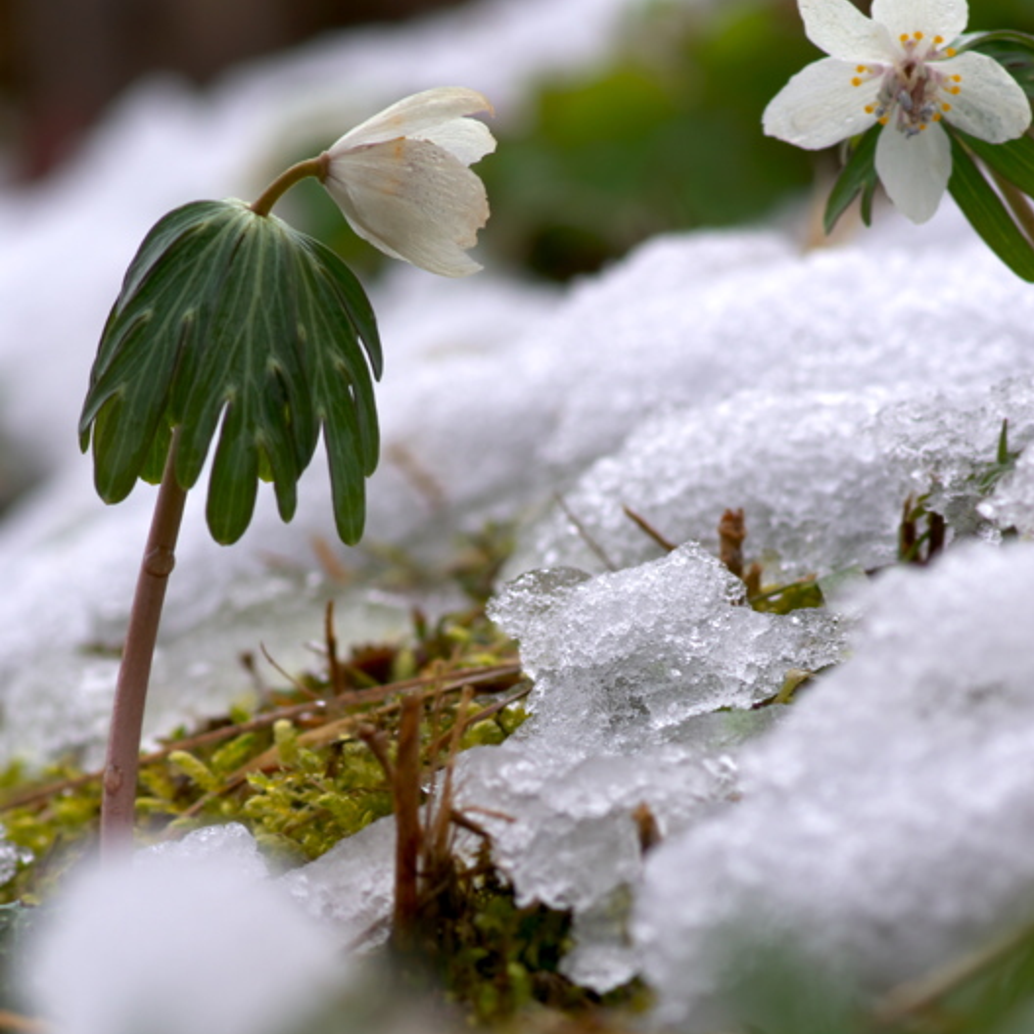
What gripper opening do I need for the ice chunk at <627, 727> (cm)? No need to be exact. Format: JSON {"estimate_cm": 4}
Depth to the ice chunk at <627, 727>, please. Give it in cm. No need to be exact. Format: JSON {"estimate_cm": 20}
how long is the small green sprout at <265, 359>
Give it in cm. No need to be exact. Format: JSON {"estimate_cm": 7}
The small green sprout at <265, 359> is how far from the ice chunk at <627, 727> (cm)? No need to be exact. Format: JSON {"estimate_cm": 5}
